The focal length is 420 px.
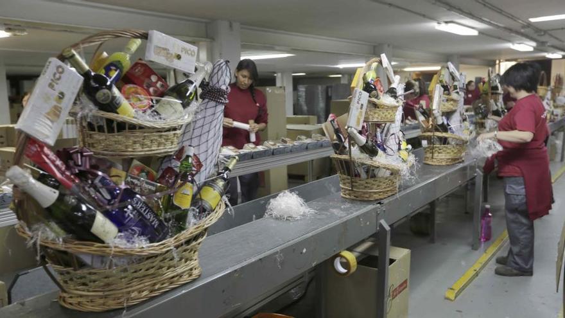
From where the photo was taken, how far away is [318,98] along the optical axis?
400 inches

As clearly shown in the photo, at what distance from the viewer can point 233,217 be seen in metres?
1.85

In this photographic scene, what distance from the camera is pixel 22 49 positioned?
6.41 metres

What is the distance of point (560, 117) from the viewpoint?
7.29 m

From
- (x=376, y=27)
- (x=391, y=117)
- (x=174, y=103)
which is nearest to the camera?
(x=174, y=103)

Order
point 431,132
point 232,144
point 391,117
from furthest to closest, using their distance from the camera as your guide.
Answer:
point 232,144 → point 431,132 → point 391,117

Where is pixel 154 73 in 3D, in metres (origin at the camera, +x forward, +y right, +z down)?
(1.11, -0.34, -0.22)

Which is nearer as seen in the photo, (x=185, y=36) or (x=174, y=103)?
(x=174, y=103)

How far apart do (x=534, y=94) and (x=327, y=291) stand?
197cm

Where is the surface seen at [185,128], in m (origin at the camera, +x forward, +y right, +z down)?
(1.20, -0.27, -0.09)

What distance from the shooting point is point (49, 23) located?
386 cm

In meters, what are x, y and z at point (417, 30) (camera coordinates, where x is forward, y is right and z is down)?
(6.75, 2.16, -2.05)

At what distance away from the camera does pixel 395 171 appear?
6.24 ft

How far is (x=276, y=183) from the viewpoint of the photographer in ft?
17.1

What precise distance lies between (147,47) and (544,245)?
3759mm

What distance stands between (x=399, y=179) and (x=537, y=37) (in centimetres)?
850

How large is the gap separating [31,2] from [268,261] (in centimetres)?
365

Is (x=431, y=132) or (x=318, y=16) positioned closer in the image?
(x=431, y=132)

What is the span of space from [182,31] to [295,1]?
151 cm

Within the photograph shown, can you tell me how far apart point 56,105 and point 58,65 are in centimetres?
8

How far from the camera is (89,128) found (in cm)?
100

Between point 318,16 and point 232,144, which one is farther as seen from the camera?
point 318,16

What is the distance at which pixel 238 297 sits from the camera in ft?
4.01
